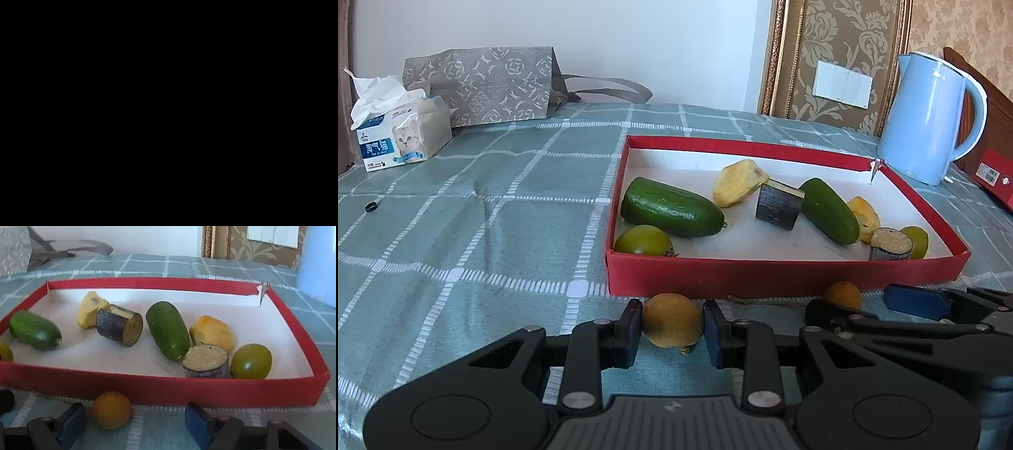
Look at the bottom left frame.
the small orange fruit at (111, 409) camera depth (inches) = 5.8
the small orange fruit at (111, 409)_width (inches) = 1.1
